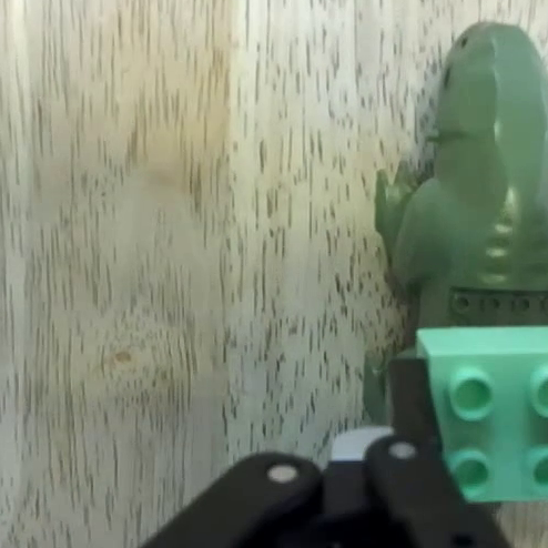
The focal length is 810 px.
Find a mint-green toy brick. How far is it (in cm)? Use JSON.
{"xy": [508, 372], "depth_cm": 16.0}
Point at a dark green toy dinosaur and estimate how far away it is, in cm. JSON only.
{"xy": [468, 222], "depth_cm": 19.6}
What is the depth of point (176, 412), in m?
0.243
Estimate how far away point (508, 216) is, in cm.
19.3
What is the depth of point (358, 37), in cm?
23.1
